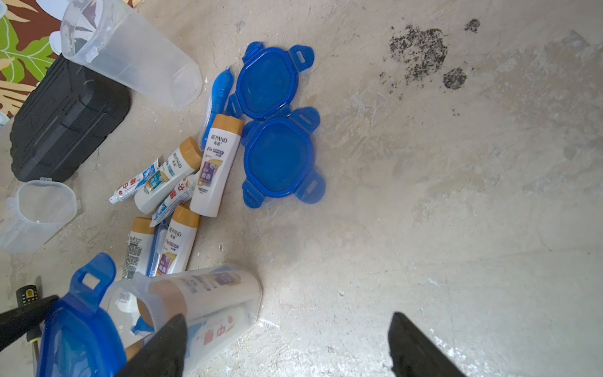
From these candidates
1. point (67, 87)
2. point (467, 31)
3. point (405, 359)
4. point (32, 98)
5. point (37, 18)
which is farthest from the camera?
point (37, 18)

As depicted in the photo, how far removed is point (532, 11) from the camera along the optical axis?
225 mm

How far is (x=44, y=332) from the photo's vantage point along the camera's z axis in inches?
5.67

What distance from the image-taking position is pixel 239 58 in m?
0.337

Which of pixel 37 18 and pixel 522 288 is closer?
pixel 522 288

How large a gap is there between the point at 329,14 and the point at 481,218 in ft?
0.841

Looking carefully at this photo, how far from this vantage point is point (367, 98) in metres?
0.267

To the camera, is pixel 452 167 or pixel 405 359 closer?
pixel 405 359

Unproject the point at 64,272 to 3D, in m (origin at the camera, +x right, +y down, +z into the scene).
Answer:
(-0.431, 0.142, 0.427)

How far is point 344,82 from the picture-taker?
27.8 centimetres

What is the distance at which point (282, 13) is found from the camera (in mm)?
321

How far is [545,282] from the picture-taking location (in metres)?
0.202

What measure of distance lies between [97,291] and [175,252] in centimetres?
17.8

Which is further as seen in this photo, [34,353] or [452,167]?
[34,353]

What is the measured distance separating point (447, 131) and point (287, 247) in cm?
18.9

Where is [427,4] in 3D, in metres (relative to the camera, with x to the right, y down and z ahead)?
(0.125, -0.172, 0.257)

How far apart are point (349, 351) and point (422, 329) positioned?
0.069 meters

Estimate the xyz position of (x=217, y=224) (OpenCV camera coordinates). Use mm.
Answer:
(-109, 43, 316)

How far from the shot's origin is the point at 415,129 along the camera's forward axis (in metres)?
0.246

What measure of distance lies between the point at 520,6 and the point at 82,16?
0.431 metres

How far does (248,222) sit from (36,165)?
1.323ft

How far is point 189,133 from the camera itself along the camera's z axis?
0.354m

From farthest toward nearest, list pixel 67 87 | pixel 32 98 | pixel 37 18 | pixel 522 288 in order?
pixel 37 18, pixel 32 98, pixel 67 87, pixel 522 288
